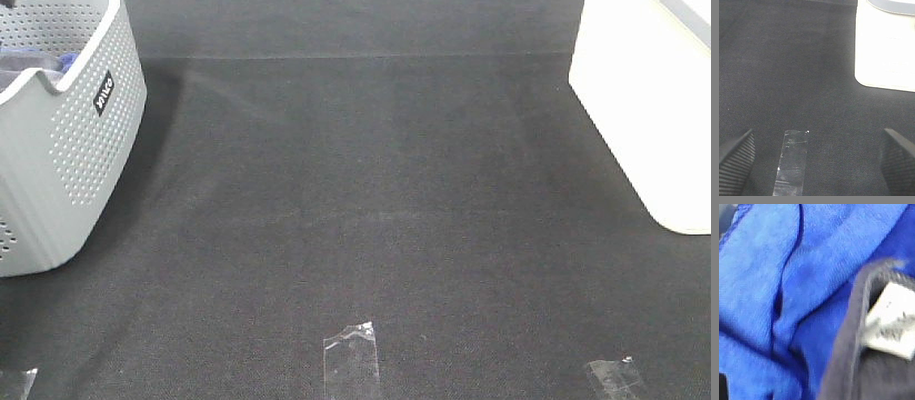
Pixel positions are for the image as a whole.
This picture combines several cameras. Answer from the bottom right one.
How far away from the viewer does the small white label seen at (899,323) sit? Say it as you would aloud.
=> Seven inches.
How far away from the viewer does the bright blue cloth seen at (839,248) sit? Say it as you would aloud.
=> Eight inches.
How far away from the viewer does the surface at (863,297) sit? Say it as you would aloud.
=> Six inches.
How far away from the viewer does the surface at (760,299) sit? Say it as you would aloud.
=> Eight inches.
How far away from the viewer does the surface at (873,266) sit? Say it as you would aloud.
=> Seven inches.
